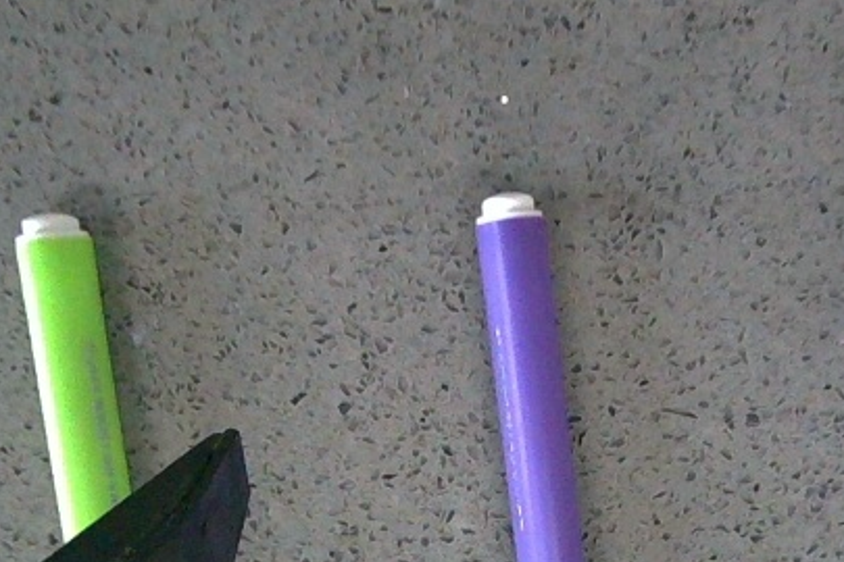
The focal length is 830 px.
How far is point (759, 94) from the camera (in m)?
0.195
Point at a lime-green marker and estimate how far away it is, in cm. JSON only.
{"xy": [59, 261], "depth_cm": 17.9}
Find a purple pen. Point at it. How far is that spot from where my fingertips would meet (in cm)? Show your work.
Where the fingertips would meet: pixel (568, 468), depth ~ 10.2 cm
Purple pen: pixel (511, 227), depth ~ 18.1 cm
Forward = object depth - fingertip depth = 18.1 - 10.2 = 7.9 cm
Right of the fingertips ~ -0.5 cm
Down from the fingertips ~ -3.6 cm
Distance = sqrt(forward**2 + right**2 + down**2) = sqrt(7.9**2 + (-0.5)**2 + (-3.6)**2) = 8.7 cm
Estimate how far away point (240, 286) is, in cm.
19.2
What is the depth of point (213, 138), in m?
0.192
